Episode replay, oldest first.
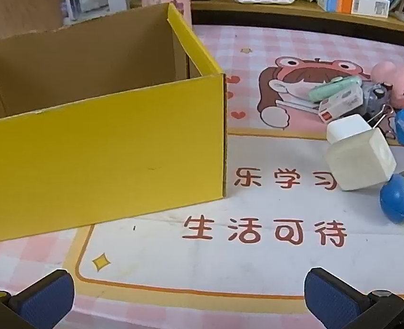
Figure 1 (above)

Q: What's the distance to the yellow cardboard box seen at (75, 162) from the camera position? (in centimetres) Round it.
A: 25cm
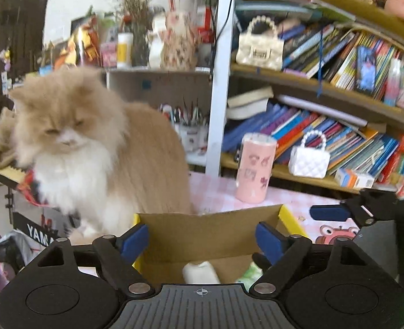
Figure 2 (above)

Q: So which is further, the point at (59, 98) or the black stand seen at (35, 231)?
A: the black stand seen at (35, 231)
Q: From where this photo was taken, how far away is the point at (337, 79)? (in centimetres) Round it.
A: 51cm
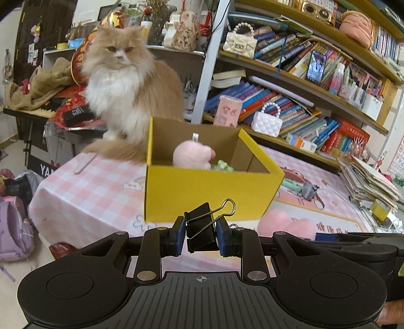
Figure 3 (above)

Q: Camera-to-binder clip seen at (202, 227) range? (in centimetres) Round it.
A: 14cm
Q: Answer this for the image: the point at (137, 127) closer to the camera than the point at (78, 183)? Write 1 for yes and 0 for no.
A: 0
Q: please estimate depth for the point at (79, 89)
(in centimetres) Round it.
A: 70cm
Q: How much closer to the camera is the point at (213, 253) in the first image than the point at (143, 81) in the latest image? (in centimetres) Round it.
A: 14cm
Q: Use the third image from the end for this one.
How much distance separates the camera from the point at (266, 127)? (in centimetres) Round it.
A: 39cm
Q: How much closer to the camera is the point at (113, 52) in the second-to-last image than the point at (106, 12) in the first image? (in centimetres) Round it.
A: 12cm
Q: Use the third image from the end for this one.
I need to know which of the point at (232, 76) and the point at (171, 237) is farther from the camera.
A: the point at (232, 76)
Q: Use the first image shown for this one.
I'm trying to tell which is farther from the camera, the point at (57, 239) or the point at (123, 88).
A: the point at (123, 88)
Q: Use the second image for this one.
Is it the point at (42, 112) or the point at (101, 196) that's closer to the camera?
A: the point at (42, 112)
